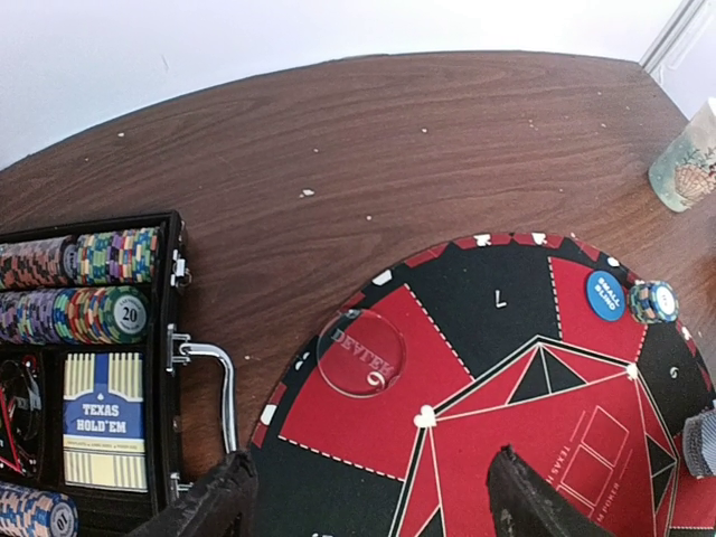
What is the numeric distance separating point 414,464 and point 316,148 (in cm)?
27.2

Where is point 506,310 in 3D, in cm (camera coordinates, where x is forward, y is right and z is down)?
(28.4, 10.8, 2.4)

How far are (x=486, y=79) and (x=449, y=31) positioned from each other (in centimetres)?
8.0

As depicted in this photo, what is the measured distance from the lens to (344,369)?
0.248 metres

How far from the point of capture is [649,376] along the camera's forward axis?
27.8 cm

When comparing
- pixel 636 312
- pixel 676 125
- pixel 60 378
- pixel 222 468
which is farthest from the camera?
pixel 676 125

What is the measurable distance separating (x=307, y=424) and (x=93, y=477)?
152mm

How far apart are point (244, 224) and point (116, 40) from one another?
23.3cm

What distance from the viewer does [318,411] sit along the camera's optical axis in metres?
0.237

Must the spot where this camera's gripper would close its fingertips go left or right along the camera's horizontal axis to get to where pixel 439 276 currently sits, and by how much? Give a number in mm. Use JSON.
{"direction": "right", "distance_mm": 53}

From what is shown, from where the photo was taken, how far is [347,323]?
0.849ft

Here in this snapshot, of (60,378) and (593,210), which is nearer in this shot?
(60,378)

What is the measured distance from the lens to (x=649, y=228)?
1.161 ft

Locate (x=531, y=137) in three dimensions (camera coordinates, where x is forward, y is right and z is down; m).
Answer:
(0.375, 0.183, -0.160)

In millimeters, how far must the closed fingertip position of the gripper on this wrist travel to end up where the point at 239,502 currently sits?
36

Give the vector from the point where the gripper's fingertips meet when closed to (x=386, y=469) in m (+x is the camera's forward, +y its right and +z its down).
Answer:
(0.134, 0.011, 0.072)

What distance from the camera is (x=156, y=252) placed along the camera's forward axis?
22.3cm

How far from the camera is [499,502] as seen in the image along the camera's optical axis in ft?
0.272

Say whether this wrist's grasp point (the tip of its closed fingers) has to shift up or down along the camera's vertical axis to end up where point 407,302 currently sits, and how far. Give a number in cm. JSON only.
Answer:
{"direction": "up", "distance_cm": 3.6}

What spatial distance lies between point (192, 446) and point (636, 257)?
439 mm

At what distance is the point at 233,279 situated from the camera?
0.267 m

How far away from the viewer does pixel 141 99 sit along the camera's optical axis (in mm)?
320

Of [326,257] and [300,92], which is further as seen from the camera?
[300,92]

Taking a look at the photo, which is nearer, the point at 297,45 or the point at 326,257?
the point at 326,257

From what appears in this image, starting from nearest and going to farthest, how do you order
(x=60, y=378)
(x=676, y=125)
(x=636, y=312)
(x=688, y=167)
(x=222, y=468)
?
1. (x=222, y=468)
2. (x=60, y=378)
3. (x=636, y=312)
4. (x=688, y=167)
5. (x=676, y=125)

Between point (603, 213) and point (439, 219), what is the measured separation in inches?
7.80

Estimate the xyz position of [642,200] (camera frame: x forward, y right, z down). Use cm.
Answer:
(37.1, 33.4, -9.7)
